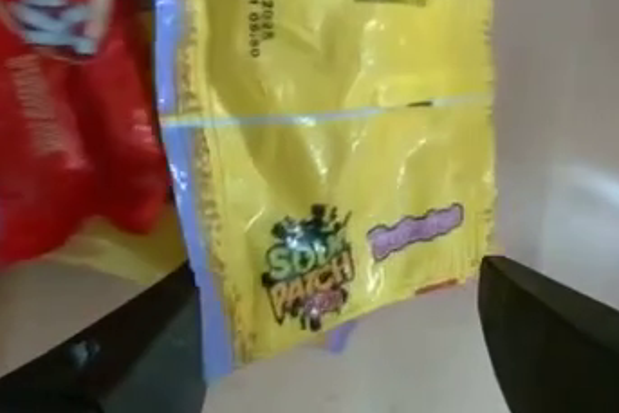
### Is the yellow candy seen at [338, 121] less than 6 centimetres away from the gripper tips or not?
yes

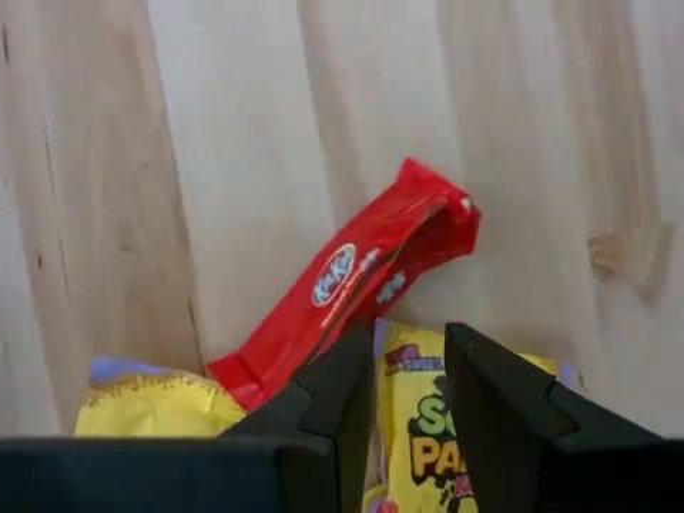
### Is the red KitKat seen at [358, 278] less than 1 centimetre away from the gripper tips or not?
no

